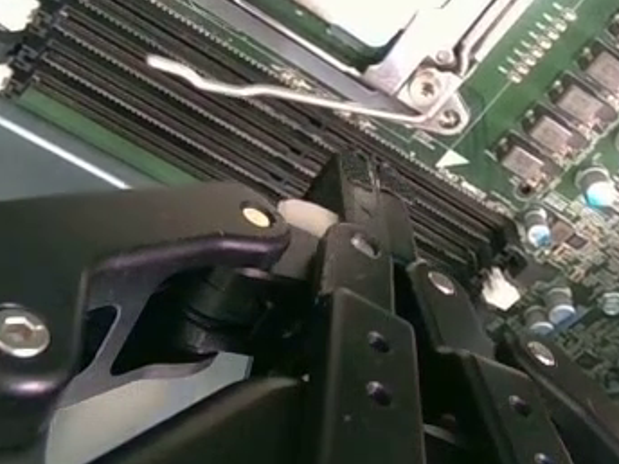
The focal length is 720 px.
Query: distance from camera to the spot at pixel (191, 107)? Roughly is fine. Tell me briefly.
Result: Around 190 mm.
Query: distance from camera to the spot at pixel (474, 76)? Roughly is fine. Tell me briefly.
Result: Around 182 mm.
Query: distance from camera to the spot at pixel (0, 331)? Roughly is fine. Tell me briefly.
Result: Around 69 mm.
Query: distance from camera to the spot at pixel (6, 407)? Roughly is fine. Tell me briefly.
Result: Around 65 mm.
